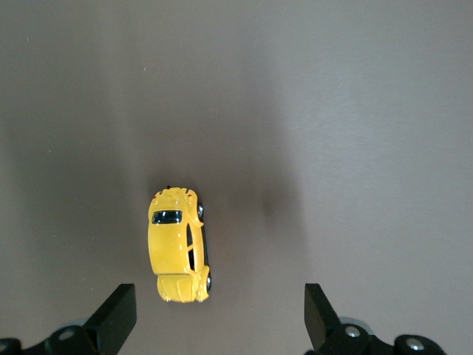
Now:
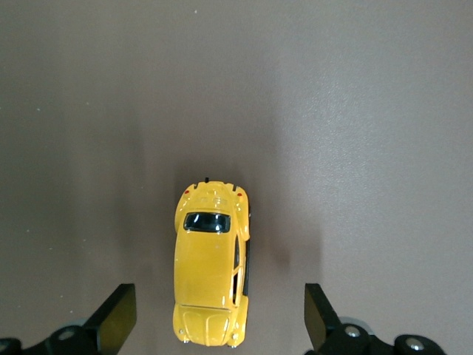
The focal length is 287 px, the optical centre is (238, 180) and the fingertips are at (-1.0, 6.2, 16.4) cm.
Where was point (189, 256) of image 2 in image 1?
[157, 241]
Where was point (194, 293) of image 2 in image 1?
[164, 265]
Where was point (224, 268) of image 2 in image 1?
[180, 246]
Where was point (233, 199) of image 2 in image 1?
[184, 199]
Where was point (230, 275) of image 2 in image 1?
[185, 251]
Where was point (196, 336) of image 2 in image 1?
[174, 296]
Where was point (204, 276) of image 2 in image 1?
[168, 253]
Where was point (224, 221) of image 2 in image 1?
[178, 215]
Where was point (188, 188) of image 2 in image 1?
[156, 194]
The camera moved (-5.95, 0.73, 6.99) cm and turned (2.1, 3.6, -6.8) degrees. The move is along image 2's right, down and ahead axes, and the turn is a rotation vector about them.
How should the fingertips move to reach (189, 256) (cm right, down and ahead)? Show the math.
Same point in image 1: (157, 241)
Lens distortion: small
Corrected for the turn = (157, 241) rotated by (-2.1, -3.6, 6.8) degrees = (129, 242)
Parallax in x = 129 - 189 = -60 px
Pixels from centre = 129 - 238 = -109 px
Depth = (focal length × move right - pixels from centre × move ahead) / parallax = (287 × (-5.95) - (-109) × 6.99) / (-60) = (-1707.65 - (-761.91)) / (-60) = -945.74 / (-60) = 15.8 cm
Right of the camera = (x - centre x) × depth / focal length = (189 - 238) × 15.8 / 287 = -2.7 cm
Down from the camera = (y - centre y) × depth / focal length = (256 - 180) × 15.8 / 287 = 4.2 cm
From the fingertips = (right, down, depth) - fingertips = (-2.7, 4.2, 15.8) - (-1.0, 6.2, 16.4) = (-1.7, -2.0, -0.6) cm
Would the fingertips close on that exact spot? no
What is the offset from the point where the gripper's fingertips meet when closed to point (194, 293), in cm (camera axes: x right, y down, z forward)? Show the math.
Same point in image 1: (164, 265)
Lens distortion: small
Corrected for the turn = (164, 265) rotated by (-2.1, -3.6, 6.8) degrees = (133, 268)
Parallax in x = 133 - 194 = -61 px
Pixels from centre = 133 - 238 = -105 px
Depth = (focal length × move right - pixels from centre × move ahead) / parallax = (287 × (-5.95) - (-105) × 6.99) / (-61) = (-1707.65 - (-733.95)) / (-61) = -973.7 / (-61) = 16.0 cm
Right of the camera = (x - centre x) × depth / focal length = (194 - 238) × 16.0 / 287 = -2.5 cm
Down from the camera = (y - centre y) × depth / focal length = (293 - 180) × 16.0 / 287 = 6.3 cm
From the fingertips = (right, down, depth) - fingertips = (-2.5, 6.3, 16.0) - (-1.0, 6.2, 16.4) = (-1.5, 0.1, -0.4) cm
Would the fingertips close on that exact spot? yes
